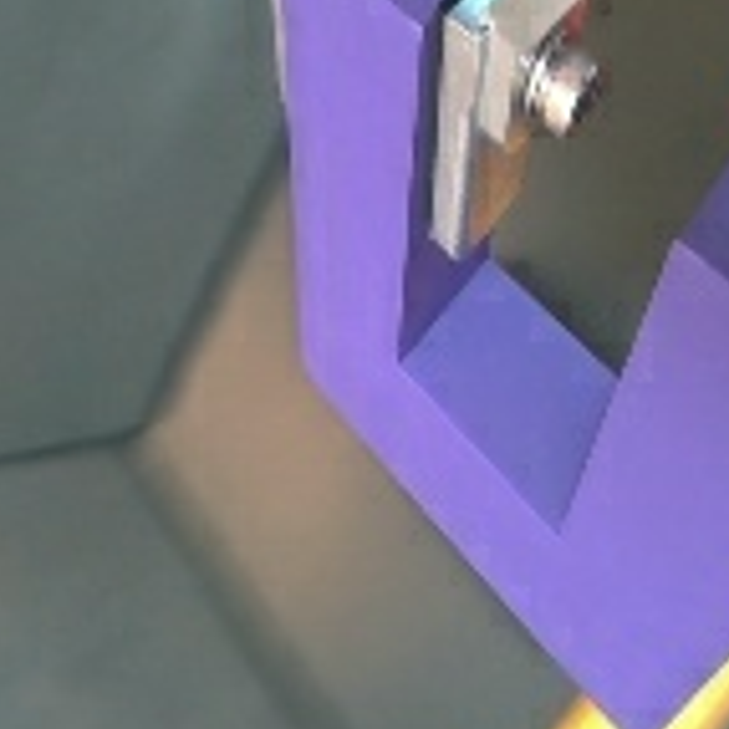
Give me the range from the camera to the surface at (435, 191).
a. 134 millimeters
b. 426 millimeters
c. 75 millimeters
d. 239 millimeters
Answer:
a. 134 millimeters
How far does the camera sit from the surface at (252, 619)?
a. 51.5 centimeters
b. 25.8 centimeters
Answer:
a. 51.5 centimeters
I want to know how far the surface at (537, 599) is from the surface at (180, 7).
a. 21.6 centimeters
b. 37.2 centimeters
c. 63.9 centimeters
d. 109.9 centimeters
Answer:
b. 37.2 centimeters
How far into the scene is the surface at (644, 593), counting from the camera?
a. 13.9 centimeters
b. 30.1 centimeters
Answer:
a. 13.9 centimeters
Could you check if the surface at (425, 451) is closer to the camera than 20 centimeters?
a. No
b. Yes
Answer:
b. Yes
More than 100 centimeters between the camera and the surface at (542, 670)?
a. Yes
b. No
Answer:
b. No
